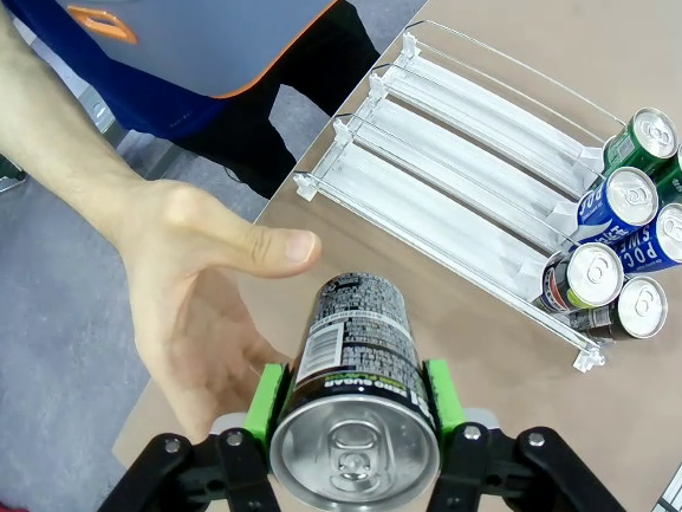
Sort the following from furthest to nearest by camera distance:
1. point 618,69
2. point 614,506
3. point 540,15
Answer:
1. point 540,15
2. point 618,69
3. point 614,506

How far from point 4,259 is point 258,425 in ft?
7.294

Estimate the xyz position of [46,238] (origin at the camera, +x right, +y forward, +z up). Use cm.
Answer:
(-132.4, 158.7, 7.4)

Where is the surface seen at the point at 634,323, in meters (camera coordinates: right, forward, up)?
(0.236, 0.282, -0.056)

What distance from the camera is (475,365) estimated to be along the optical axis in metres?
0.415

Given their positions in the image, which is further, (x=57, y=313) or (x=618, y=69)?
(x=57, y=313)

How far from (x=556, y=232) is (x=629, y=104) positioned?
22.6cm

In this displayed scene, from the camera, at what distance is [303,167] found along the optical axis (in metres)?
0.479

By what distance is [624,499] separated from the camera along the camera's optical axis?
0.351 meters

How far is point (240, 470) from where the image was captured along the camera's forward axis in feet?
0.292

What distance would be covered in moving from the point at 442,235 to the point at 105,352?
57.51 inches

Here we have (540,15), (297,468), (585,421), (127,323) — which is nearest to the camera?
(297,468)

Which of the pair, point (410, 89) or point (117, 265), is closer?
point (410, 89)

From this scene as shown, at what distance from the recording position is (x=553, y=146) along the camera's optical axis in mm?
441

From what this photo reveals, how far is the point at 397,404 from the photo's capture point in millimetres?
108

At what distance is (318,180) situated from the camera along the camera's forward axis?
469 mm

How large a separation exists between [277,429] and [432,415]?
4.6 cm

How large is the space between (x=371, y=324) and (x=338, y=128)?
14.14 inches

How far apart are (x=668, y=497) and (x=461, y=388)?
1.280 feet

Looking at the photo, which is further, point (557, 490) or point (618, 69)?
point (618, 69)

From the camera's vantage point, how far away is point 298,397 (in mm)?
114

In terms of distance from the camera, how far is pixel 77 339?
4.774 feet

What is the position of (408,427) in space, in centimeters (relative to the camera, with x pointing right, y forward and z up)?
(1.8, 11.1, -4.8)
